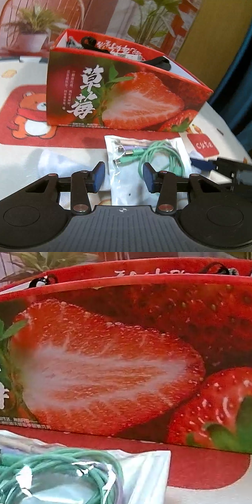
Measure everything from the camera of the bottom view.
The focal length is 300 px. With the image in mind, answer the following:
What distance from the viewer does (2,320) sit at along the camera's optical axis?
232mm

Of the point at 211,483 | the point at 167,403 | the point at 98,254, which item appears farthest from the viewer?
the point at 98,254

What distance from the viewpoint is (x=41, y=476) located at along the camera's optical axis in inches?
6.13

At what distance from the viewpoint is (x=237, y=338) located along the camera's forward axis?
7.20 inches

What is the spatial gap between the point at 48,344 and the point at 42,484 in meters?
0.114

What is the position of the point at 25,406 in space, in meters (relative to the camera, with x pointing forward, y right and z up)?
(0.266, -0.091, -0.024)

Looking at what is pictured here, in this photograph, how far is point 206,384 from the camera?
0.204 m

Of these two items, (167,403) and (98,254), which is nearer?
(167,403)

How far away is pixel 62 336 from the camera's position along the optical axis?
0.222 metres

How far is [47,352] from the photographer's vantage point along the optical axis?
0.761 feet

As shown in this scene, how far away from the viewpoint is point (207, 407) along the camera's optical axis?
0.211 m

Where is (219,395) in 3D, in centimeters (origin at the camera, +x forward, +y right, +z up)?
(20.4, 6.5, -1.0)

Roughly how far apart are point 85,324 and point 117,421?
0.268 feet

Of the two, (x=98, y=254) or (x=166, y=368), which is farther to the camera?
(x=98, y=254)

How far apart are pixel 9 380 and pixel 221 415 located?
0.591 ft

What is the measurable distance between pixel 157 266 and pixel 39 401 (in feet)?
0.826

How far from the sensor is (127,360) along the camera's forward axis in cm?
21.5

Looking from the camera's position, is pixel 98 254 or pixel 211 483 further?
pixel 98 254

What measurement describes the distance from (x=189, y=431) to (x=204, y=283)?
0.110 meters

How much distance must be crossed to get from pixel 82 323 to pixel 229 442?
139mm

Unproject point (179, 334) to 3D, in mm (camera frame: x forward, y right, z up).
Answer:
(194, 35, 29)

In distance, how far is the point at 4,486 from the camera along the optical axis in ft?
0.479

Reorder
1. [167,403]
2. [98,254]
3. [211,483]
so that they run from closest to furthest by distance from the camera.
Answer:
[211,483], [167,403], [98,254]
